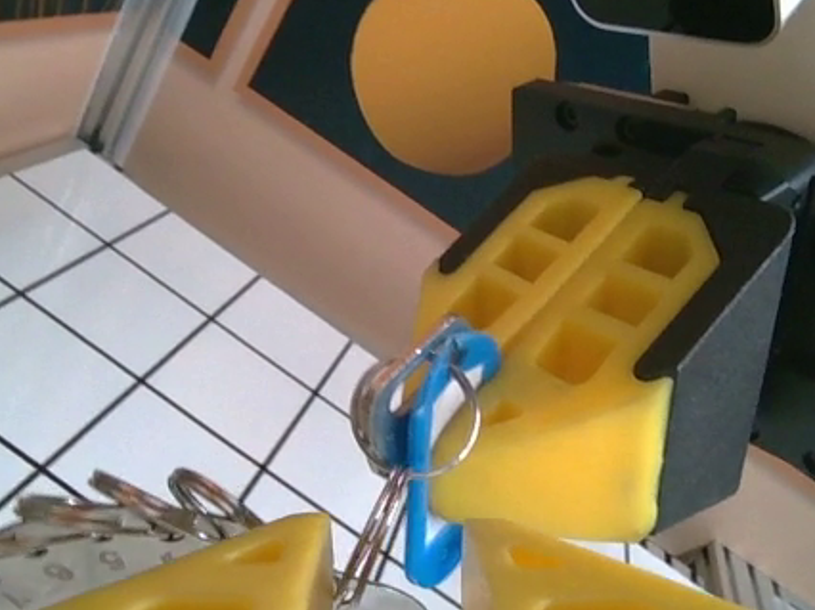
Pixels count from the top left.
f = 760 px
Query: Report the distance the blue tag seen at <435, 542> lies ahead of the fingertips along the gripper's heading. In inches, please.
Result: About 0.9 inches.
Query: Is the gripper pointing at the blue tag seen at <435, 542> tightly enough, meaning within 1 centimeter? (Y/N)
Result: N.
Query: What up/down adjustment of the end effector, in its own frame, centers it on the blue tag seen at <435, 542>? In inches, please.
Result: 0.8 inches down.
